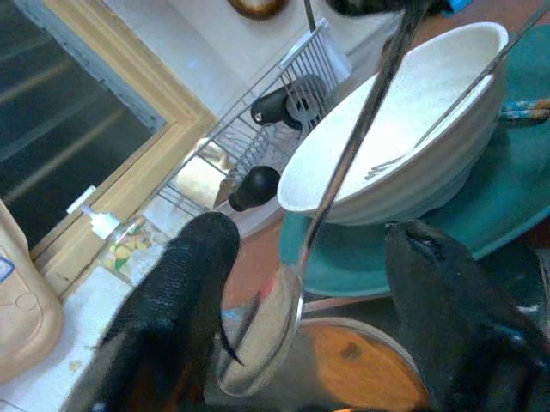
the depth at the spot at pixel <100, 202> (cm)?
56.8
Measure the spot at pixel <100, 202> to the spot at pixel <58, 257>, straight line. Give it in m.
0.120
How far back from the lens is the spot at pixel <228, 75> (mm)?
808
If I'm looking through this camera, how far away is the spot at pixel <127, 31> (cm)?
67.3
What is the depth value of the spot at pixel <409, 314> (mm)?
86
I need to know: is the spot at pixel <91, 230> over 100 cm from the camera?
No.
